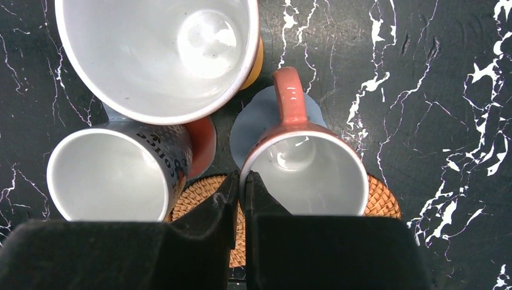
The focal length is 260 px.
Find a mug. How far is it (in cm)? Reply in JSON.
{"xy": [160, 54], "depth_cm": 16.3}
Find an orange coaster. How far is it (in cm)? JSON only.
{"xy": [383, 206], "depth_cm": 22.9}
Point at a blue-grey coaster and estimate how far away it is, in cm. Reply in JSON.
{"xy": [258, 116], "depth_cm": 21.5}
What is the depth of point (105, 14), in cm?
11.4
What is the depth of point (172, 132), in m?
0.17
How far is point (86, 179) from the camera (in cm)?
15.5
